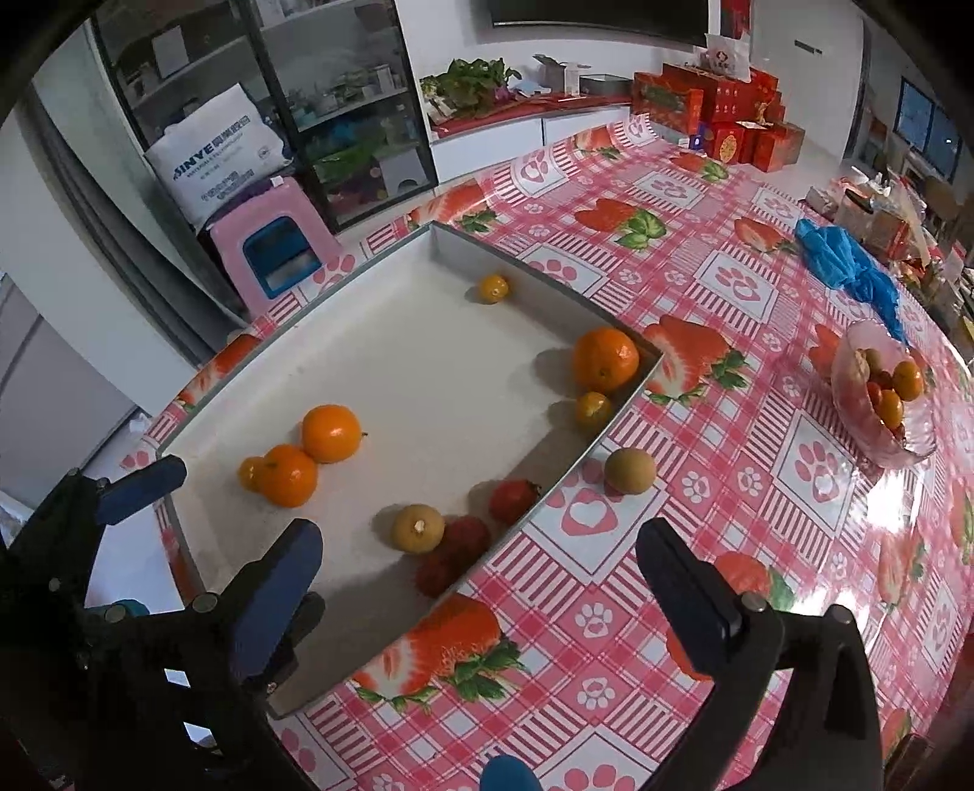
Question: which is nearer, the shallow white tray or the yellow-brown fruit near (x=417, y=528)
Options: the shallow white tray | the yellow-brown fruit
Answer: the yellow-brown fruit

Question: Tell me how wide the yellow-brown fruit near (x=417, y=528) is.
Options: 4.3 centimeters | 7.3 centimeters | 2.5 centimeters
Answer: 2.5 centimeters

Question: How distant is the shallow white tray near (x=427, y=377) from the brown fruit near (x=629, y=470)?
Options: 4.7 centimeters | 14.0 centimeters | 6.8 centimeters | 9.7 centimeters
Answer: 14.0 centimeters

